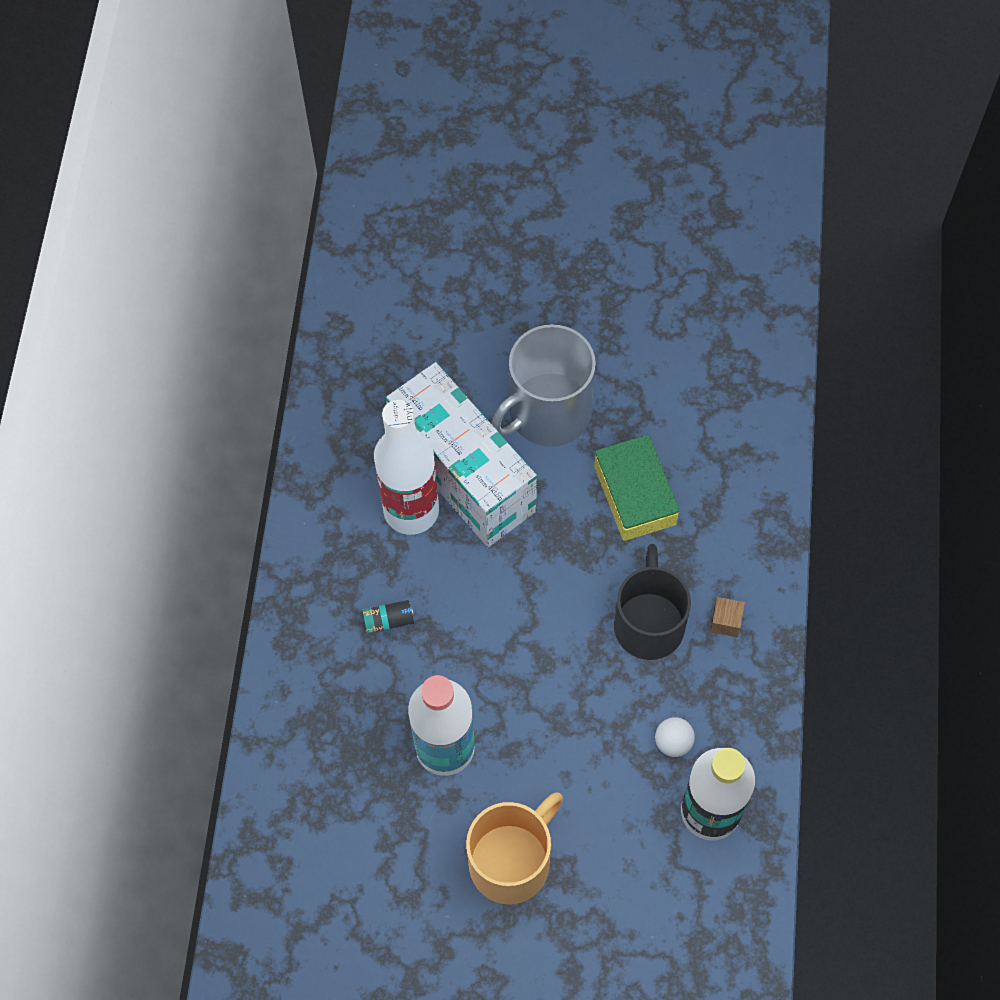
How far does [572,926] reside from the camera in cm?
181.4

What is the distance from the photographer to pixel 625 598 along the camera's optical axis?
6.323ft

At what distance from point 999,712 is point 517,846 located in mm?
745

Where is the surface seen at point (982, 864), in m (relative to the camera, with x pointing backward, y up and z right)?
(-2.298, -0.452, 0.599)

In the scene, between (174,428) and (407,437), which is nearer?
(407,437)

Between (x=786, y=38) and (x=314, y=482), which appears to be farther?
(x=786, y=38)

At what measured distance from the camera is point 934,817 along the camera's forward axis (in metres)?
2.604

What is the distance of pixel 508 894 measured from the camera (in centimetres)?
178.0

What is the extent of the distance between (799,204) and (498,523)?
546 mm

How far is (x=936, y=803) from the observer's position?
2.612 meters

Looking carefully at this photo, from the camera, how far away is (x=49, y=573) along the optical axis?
1732 millimetres

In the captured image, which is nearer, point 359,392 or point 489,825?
point 489,825

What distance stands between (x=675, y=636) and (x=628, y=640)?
50mm

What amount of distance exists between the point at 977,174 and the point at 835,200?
0.326 m

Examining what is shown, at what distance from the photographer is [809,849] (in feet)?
8.490

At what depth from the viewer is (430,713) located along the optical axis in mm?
1736

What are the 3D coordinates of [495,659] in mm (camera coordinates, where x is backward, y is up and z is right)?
(-1925, -166, -5)
